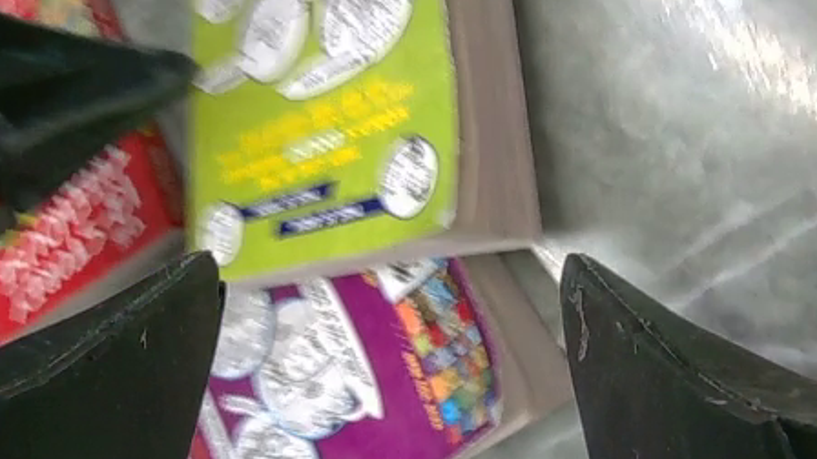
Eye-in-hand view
Query: Forward distance along the approach axis, fingertips to the red cover located at <121, 206>?
Result: about 12.5 cm
Query: How far is the purple book located at <352, 387> from my fingertips?
Result: about 12.0 cm
Query: Distance, please: fingertips to the green book located at <360, 132>.
Result: about 8.0 cm
Query: Estimate how far the red cover located at <121, 206> sits to the left or right of the gripper tips.
Result: left by 13.4 cm
